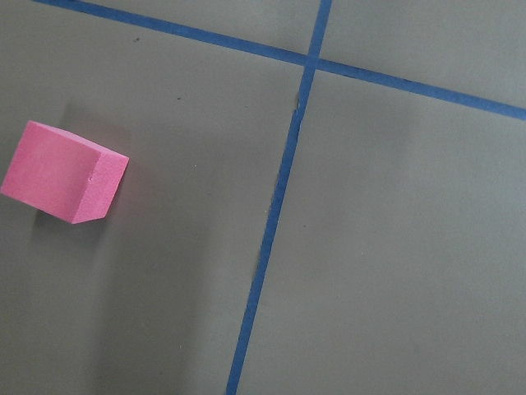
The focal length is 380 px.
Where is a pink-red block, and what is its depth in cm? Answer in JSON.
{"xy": [64, 173], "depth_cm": 28.9}
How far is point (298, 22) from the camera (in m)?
0.343
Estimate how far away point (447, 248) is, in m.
0.349
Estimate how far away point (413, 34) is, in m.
0.343
